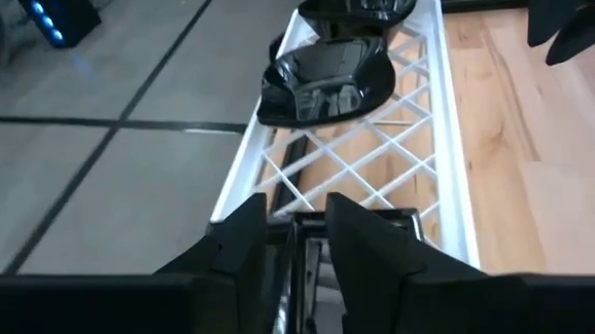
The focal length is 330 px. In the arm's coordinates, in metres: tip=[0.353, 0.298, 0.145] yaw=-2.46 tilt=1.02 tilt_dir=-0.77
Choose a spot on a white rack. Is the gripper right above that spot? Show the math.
White rack: pixel (447, 118)
Going straight down, the gripper lands at: (331, 332)
Gap right in the image: about 0.094 m
Gap up in the image: about 0.098 m
Image right, in the arm's axes = (cos(yaw), sin(yaw)) = (cos(-2.46), sin(-2.46)) = (-0.777, -0.630)
Image up, in the arm's axes = (-sin(yaw), cos(yaw)) = (0.630, -0.777)
Move = gap right * image right + gap up * image up = 0.094 * (-0.777, -0.630) + 0.098 * (0.630, -0.777) = (-0.011, -0.135) m
Target = tip + move = (0.353, 0.298) + (-0.011, -0.135) = (0.342, 0.163) m
Length of the move = sqrt((-0.011)^2 + (-0.135)^2) = 0.135 m
Lined up (within 0.02 m)? 0.135 >= 0.02, so no
